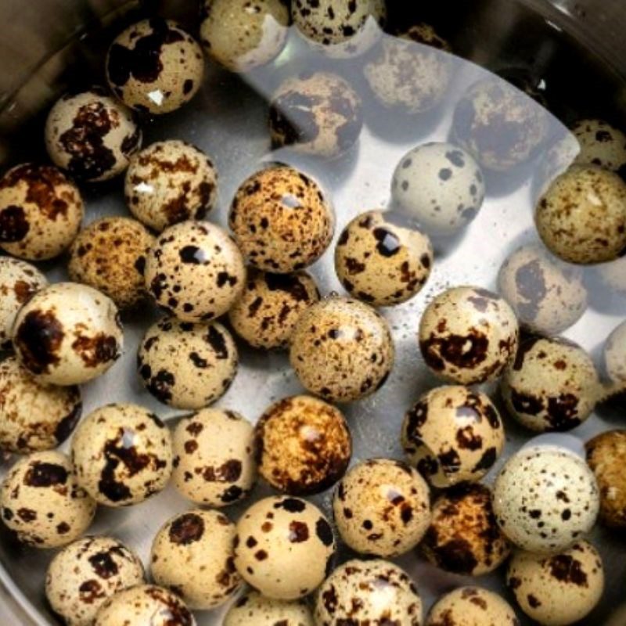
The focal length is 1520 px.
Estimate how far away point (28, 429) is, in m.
0.391
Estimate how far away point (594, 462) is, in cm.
39.2
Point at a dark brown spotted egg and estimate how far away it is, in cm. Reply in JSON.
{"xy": [68, 334], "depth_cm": 37.5}
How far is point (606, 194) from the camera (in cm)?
39.5
